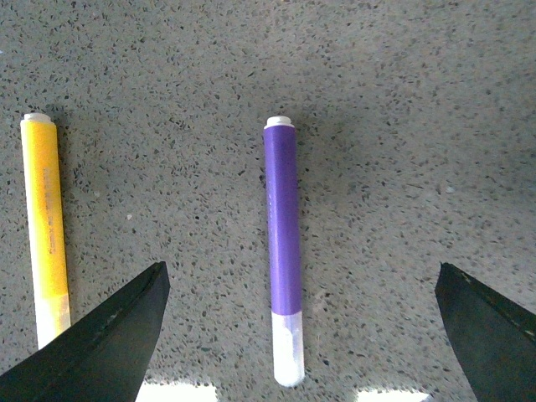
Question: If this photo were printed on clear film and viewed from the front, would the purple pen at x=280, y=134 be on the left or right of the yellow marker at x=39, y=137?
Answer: right

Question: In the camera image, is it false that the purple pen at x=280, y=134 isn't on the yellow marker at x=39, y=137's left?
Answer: no

